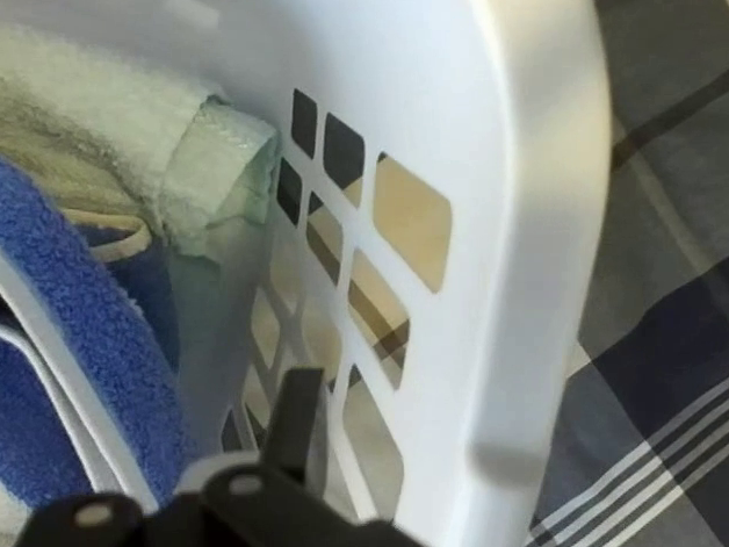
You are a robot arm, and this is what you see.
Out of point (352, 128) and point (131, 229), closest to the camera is point (352, 128).
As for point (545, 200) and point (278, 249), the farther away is point (278, 249).
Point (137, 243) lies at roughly 0.379 m from the camera.
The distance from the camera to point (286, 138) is 0.375 m.
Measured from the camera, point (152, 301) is 0.394 m away.
